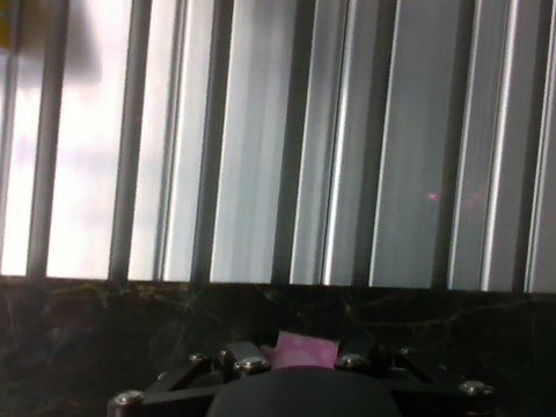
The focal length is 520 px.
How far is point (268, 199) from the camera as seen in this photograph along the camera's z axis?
0.265 m

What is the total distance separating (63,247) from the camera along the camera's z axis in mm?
270

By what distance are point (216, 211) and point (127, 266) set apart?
2.04 inches

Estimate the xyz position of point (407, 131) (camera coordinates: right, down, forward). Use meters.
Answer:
(0.065, -0.039, 0.261)

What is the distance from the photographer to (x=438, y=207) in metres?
0.260

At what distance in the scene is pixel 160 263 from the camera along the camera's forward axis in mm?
268

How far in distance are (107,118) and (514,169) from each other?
0.206m

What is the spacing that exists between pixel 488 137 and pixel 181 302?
17.5cm

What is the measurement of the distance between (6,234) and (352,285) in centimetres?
17.4

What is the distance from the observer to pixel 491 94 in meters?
0.258

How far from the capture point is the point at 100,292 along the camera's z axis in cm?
26.7

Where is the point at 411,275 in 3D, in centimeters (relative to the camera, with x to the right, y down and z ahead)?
(6.8, 3.4, 26.2)

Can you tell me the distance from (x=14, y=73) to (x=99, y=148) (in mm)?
56

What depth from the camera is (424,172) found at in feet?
0.855

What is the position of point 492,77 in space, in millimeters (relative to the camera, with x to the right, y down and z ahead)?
(108, -66, 258)

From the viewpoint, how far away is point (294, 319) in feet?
0.864

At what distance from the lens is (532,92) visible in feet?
0.843

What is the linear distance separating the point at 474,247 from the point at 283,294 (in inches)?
3.92
